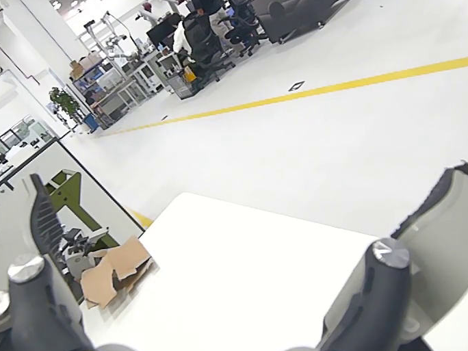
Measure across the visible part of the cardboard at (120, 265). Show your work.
True size: about 14.9 cm
Edge pixels: (82, 291), (145, 250)
Size in pixels = sqrt((145 - 82)^2 + (291 - 250)^2) = 75 px
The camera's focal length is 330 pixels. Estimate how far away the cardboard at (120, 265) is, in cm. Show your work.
Distance = focal length * true size / size in pixels = 330 * 14.9 / 75 = 65.6 cm
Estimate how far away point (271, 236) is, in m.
0.51
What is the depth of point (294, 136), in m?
1.91
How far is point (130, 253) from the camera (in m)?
0.66
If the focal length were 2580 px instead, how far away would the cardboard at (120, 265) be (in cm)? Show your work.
Distance = focal length * true size / size in pixels = 2580 * 14.9 / 75 = 512.6 cm
